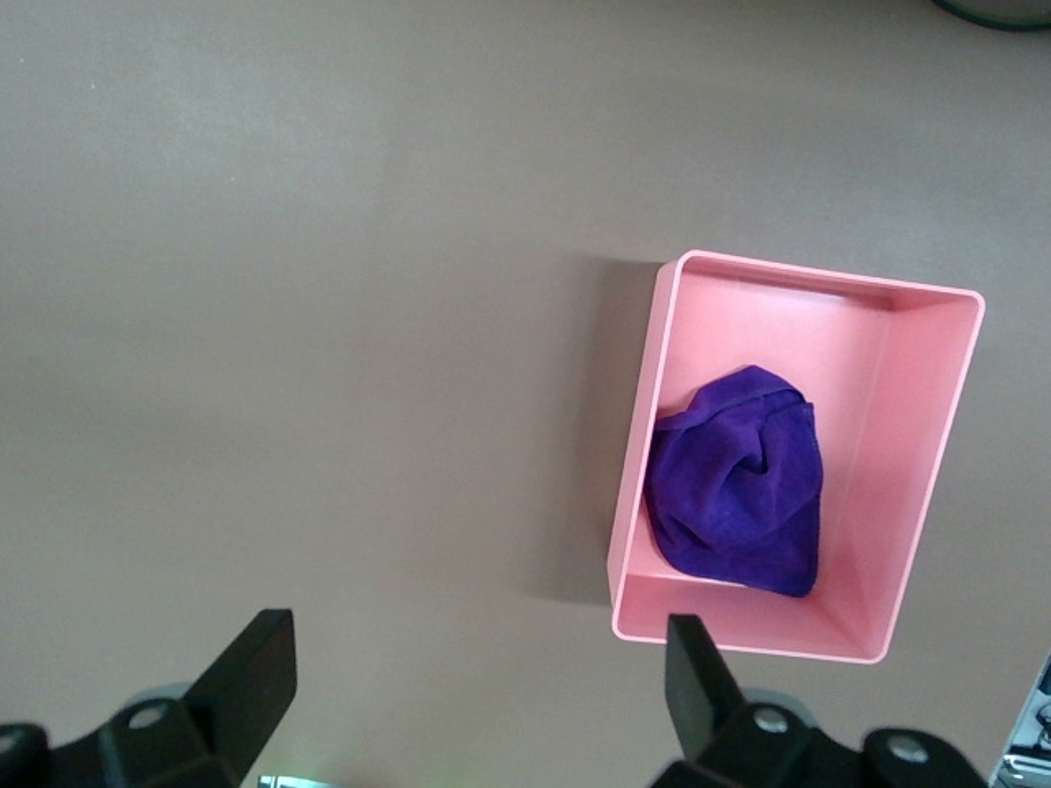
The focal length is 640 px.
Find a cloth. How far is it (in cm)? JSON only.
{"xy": [734, 475], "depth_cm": 56.5}
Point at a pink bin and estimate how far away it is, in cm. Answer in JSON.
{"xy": [874, 348], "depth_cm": 58.9}
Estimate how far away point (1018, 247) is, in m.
0.572
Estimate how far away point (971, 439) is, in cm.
61.0
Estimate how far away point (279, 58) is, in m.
0.522
